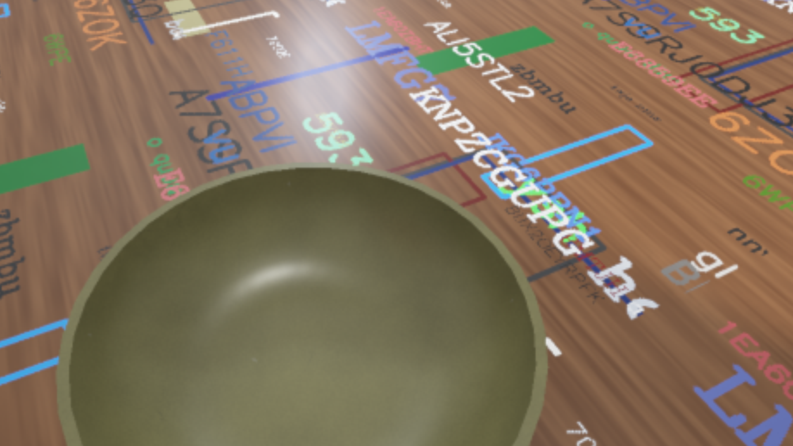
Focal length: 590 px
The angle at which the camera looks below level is 46°.
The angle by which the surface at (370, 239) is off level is 43°.
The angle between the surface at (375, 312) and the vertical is 89°.
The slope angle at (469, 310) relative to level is 47°.
